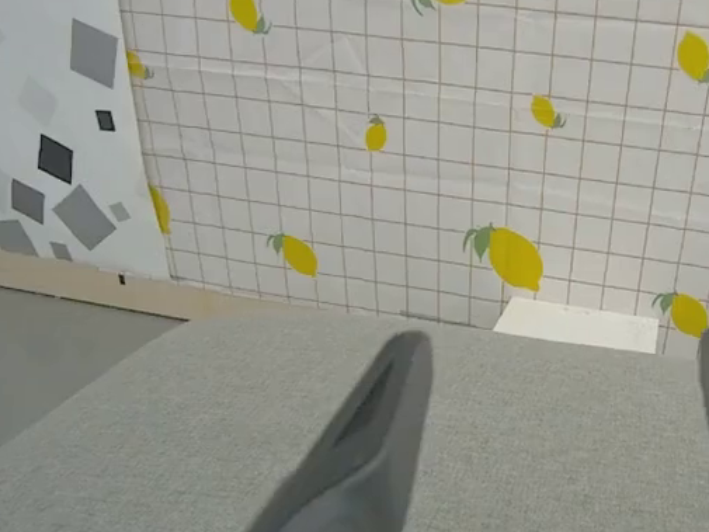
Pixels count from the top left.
Please estimate how far the lemon-patterned panel at (629, 146) lies from the point at (521, 171). [cm] 14.6 cm.
Depth reading at the lemon-patterned panel at (629, 146), in cm? 82.4 cm.
Checking: how far is the point at (671, 226) from my camera right now, in cm? 83.7 cm.
please estimate depth for the point at (76, 310)
[cm] 130.7 cm.
If I'm looking through this camera, how far away is the point at (559, 302), in cm? 94.5 cm.
Estimate the true distance between the point at (668, 441) and the point at (374, 503). [cm] 30.2 cm.
Report the depth value at the point at (521, 171). [cm] 89.8 cm.
Of the two, the point at (668, 441) and the point at (649, 134), which is closest to the camera? The point at (668, 441).
